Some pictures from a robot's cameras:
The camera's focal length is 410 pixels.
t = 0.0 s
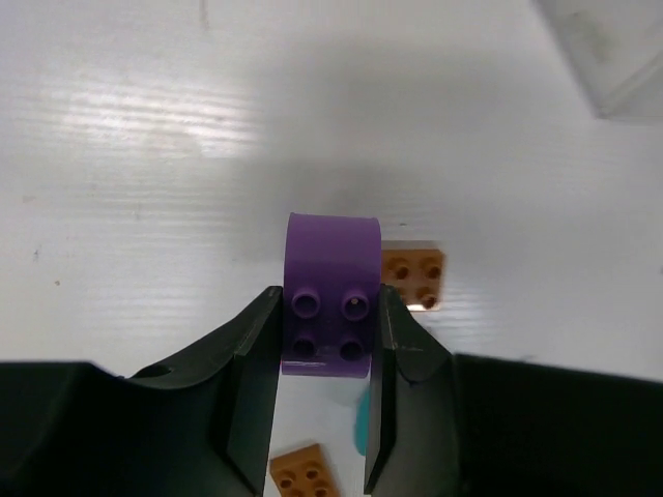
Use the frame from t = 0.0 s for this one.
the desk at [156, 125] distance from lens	17.6 centimetres
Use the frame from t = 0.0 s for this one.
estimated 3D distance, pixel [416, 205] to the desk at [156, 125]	12.6 centimetres
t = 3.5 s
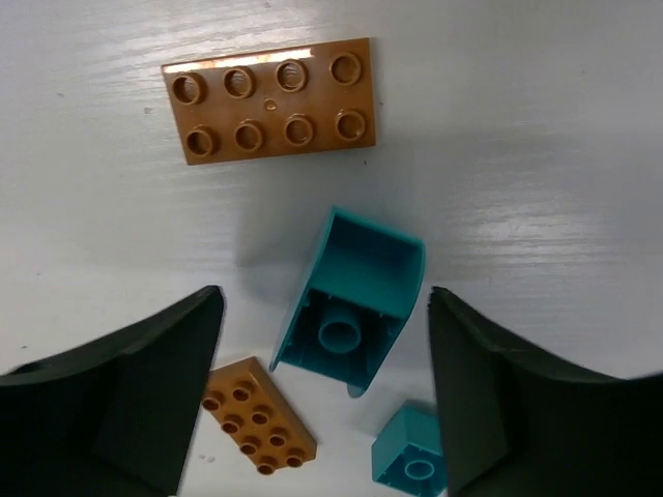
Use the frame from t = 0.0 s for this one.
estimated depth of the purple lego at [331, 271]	13.7 centimetres
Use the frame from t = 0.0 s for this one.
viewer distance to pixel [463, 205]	20.6 centimetres
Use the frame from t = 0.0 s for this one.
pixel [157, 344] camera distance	20.8 centimetres
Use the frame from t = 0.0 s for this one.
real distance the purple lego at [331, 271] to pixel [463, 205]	10.1 centimetres
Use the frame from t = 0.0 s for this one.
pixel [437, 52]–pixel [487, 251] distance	10.2 centimetres
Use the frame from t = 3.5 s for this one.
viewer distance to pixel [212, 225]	15.4 centimetres
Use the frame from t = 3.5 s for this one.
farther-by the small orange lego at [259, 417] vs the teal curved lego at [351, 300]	7.2 centimetres
